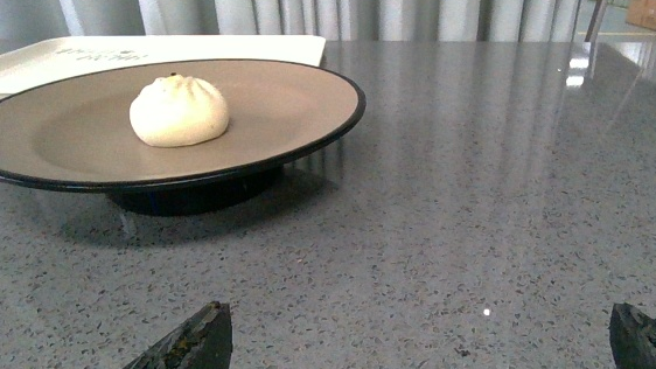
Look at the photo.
How broad is the white bun near (180, 110)?
5.6 cm

Give me the direct distance from the plate near (68, 139) to the white bun near (180, 110).
7.9 cm

Please report the distance between the lens and the white bun near (180, 110).
27.3 cm

What's the camera's distance to the plate near (68, 139)?
28.7 cm

